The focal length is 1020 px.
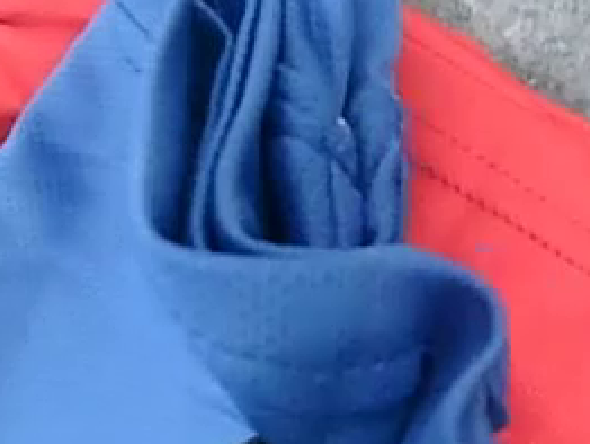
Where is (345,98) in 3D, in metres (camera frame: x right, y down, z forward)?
(0.008, -0.019, 0.161)

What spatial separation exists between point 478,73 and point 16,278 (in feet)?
0.28

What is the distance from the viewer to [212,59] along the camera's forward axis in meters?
0.15

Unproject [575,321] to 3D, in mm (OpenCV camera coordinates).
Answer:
(49, 17, 173)

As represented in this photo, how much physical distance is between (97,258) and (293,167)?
4.2 cm

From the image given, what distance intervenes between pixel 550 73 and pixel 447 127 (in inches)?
0.94

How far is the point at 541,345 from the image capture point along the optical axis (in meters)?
0.17

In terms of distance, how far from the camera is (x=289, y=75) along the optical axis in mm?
150

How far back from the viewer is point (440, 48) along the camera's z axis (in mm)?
179

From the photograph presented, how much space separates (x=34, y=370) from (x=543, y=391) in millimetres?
86

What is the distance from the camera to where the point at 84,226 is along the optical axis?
0.576 feet

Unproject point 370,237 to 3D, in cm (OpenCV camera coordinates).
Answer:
(1.2, 0.2, 16.0)

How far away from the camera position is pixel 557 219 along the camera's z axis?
17.4 cm

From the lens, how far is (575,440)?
0.565 ft

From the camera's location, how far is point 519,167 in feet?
0.58

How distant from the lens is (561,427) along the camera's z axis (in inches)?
6.81
